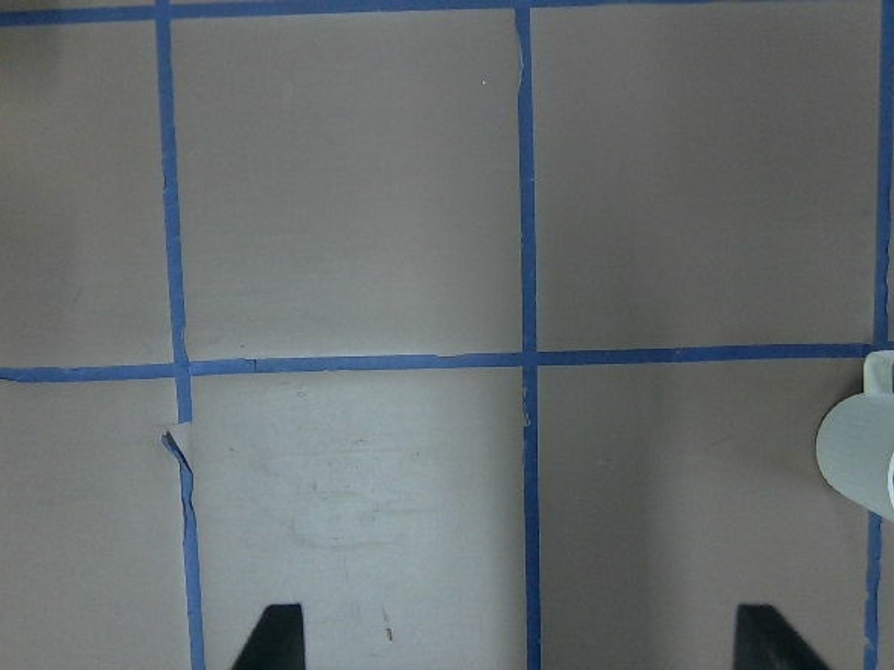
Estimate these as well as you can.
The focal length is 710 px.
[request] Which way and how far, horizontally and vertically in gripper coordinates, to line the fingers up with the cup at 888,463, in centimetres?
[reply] 22.6 to the right and 2.2 down
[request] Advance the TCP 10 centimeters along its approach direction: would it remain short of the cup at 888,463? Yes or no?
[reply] Yes.
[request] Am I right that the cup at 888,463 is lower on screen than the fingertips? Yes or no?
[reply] No.
